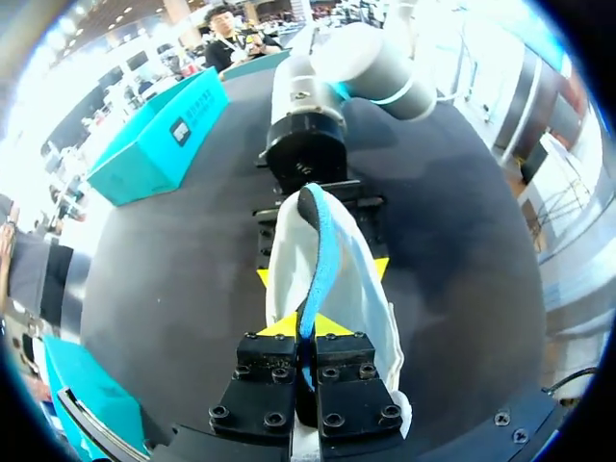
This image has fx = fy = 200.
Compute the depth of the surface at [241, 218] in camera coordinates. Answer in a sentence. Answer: As far as I can tell, the surface at [241, 218] is 27.6 centimetres from the camera.
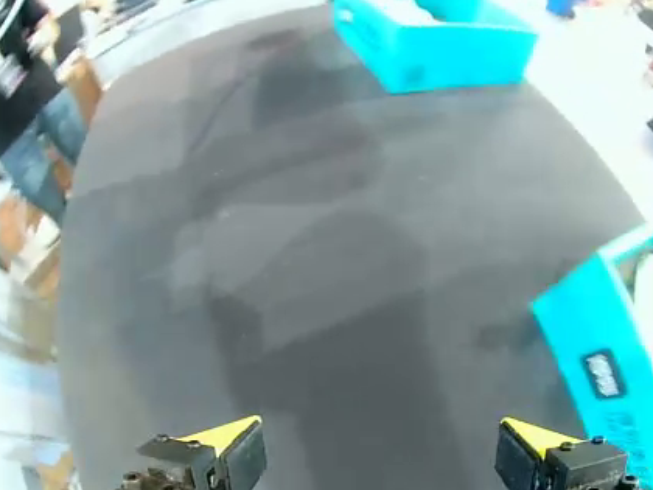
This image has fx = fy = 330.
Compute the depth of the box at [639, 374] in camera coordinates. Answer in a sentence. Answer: As far as I can tell, the box at [639, 374] is 16.1 centimetres from the camera.
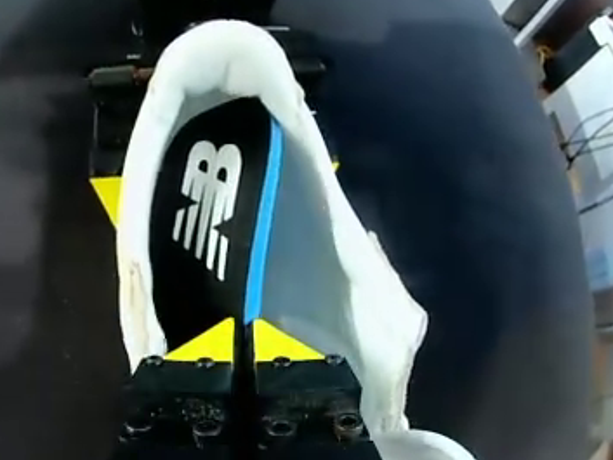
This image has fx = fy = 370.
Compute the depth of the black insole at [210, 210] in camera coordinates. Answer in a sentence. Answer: As far as I can tell, the black insole at [210, 210] is 12.6 centimetres from the camera.
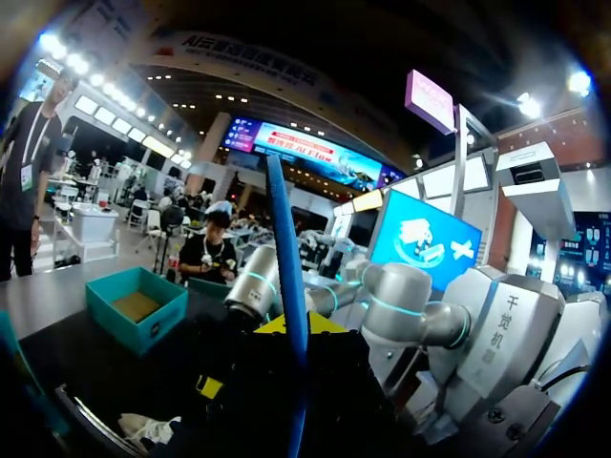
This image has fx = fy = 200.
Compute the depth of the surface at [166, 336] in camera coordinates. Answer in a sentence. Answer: As far as I can tell, the surface at [166, 336] is 56.9 centimetres from the camera.
